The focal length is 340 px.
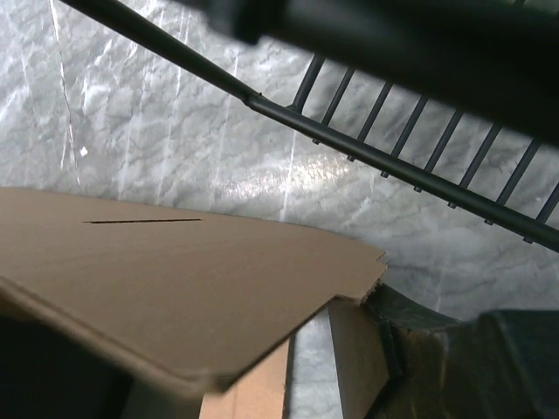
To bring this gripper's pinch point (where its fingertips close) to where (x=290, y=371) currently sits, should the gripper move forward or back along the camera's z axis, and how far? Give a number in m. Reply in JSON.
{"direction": "forward", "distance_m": 0.018}

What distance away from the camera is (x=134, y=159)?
0.20 meters

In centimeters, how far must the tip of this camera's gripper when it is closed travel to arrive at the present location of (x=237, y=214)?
3.6

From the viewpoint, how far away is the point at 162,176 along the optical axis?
192 millimetres

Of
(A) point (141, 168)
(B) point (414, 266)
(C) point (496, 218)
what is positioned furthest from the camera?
(A) point (141, 168)

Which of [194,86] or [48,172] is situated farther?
[48,172]

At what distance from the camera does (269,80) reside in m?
0.17

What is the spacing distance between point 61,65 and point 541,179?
0.27m

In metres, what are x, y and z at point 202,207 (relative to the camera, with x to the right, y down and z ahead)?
(-0.045, 0.000, 0.183)

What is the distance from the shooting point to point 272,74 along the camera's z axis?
166 mm

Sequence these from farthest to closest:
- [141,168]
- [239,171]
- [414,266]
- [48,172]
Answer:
[48,172] > [141,168] > [239,171] > [414,266]

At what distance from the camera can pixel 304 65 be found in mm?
160

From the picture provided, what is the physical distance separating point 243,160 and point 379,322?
0.405 ft

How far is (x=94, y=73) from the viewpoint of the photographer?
20.9cm

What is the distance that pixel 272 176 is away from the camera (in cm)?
16.8

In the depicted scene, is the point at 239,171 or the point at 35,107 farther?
the point at 35,107

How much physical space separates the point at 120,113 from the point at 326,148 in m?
0.13

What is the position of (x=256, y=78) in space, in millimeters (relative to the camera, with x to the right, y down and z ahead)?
(-15, -64, 169)

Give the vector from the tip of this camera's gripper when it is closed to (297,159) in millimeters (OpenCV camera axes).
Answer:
(11, -41, 13)

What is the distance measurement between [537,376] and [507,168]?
124mm

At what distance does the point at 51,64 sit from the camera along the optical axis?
223 mm

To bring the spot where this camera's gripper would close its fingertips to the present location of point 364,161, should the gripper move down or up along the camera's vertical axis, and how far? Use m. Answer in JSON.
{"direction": "up", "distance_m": 0.037}

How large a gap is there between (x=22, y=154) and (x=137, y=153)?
0.345 ft

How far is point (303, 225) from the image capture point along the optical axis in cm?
16.3

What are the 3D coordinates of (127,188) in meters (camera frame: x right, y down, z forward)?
(-0.094, -0.011, 0.202)

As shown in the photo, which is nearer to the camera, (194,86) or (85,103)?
(194,86)

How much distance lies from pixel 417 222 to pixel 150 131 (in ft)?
0.49
